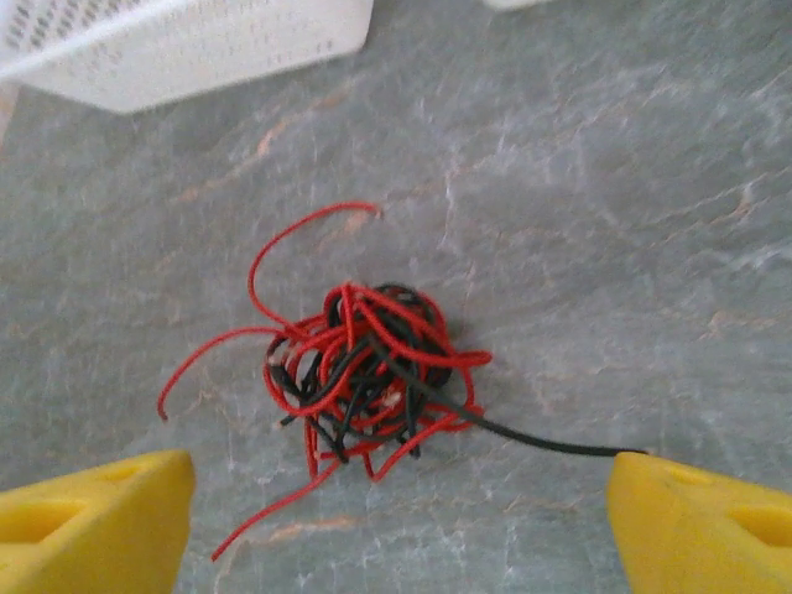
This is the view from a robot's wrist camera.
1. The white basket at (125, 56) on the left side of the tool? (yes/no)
yes
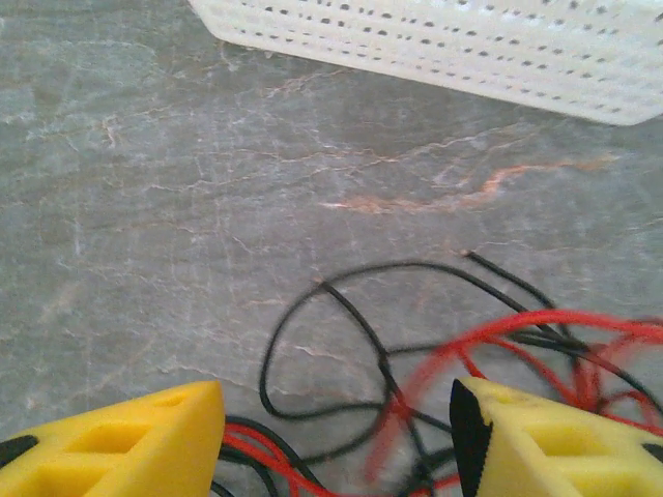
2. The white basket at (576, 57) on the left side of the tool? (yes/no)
no
